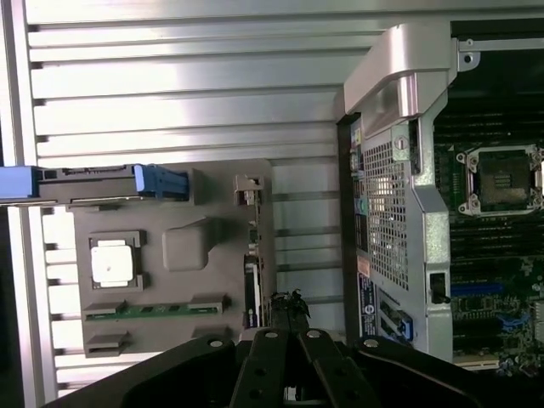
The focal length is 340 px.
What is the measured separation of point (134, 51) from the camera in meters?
0.37

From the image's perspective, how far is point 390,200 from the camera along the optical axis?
0.862 ft

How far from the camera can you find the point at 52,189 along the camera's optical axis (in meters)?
0.22

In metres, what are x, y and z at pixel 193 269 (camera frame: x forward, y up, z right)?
(0.232, -0.043, -0.054)

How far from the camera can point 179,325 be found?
1.209 feet

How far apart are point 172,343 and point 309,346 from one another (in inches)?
12.27

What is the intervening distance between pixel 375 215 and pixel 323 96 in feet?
0.51

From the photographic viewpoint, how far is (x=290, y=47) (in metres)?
0.37

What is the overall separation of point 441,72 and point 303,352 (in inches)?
7.68

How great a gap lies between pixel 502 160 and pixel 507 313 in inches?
6.71

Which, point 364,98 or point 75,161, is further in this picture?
point 75,161

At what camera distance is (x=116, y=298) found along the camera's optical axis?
36.5 cm

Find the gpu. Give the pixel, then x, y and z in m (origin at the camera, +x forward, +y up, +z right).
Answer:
(252, 284), at (0.298, -0.068, -0.016)

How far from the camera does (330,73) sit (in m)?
0.37

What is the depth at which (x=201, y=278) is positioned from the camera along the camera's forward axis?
370mm

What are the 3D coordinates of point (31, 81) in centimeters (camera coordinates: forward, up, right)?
(36.6, 14.0, -26.6)

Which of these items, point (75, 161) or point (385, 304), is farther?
point (75, 161)

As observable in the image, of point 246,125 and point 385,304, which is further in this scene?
point 246,125

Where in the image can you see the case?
(399, 195)
